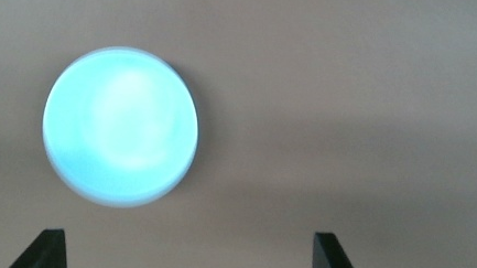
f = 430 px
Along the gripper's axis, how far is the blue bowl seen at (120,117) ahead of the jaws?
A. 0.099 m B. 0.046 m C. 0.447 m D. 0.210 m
D
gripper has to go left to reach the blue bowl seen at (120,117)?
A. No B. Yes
B
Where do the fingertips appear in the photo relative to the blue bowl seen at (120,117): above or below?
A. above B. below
B
